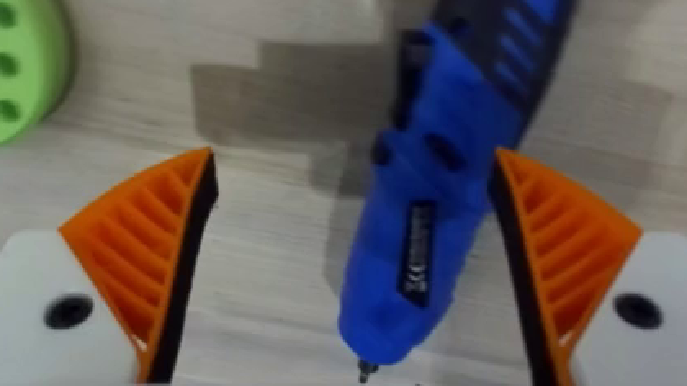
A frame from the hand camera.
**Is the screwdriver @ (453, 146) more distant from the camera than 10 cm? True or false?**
True

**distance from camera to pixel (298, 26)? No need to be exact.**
Approx. 23 cm

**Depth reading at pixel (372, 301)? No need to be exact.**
Approx. 24 cm

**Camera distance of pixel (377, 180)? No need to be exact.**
Approx. 23 cm

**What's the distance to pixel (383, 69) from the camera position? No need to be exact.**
Approx. 24 cm

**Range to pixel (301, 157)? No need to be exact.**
Approx. 26 cm

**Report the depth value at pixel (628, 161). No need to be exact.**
Approx. 25 cm

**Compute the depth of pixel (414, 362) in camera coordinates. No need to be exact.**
Approx. 31 cm

